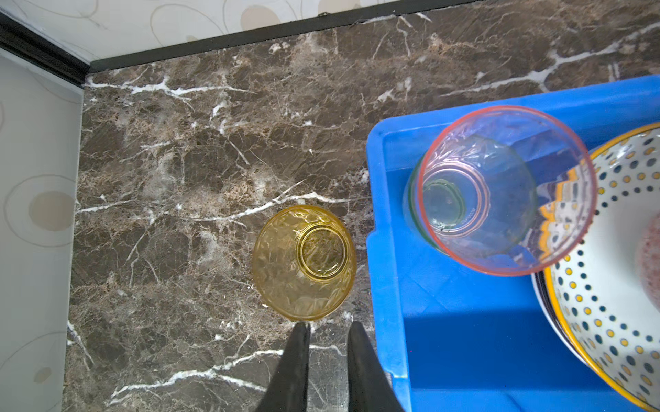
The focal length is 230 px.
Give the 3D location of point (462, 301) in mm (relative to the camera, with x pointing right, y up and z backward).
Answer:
(138, -91, -235)

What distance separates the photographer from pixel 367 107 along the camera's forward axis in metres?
0.276

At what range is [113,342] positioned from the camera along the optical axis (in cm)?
30.2

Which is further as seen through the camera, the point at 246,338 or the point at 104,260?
the point at 104,260

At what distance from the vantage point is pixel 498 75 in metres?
0.255

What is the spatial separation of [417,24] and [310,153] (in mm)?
193

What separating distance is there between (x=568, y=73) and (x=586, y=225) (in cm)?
23.1

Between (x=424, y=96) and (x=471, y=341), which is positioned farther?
(x=424, y=96)

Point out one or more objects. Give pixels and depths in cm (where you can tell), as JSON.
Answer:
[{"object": "pink tumbler", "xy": [507, 189]}, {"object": "back wall", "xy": [214, 14], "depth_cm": 31.5}, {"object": "amber tumbler", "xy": [303, 262], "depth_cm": 26.7}]

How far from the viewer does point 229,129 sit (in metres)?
0.304

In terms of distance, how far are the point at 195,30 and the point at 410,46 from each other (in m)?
0.304

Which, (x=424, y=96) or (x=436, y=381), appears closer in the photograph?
(x=436, y=381)

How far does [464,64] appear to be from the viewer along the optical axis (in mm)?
262

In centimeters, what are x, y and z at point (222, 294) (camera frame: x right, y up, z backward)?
(-12.8, -10.1, -28.4)

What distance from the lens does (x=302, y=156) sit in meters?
0.284

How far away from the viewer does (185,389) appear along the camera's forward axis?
280mm

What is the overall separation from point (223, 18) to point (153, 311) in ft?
1.244

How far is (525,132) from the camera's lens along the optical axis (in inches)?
4.93
